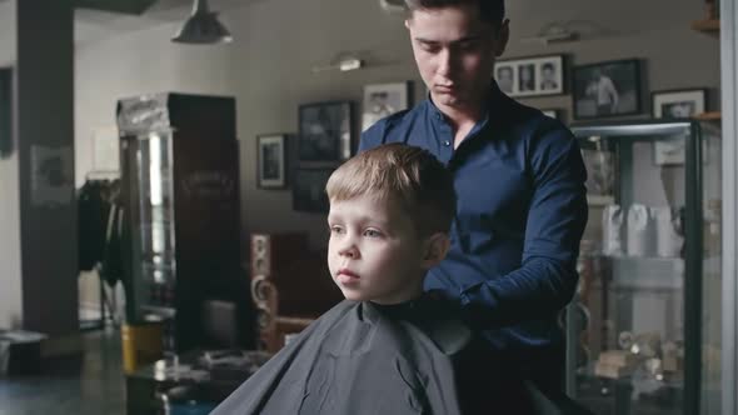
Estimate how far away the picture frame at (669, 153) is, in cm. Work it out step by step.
Edges: (654, 152), (685, 152)
Physical size ≈ 13.0 cm
Apparent size = 685 − 654 = 31 px
Focal length ≈ 830 px
Distance from the camera = focal length × physical size ÷ apparent size = 830 × 13.0 ÷ 31 = 348.1 cm
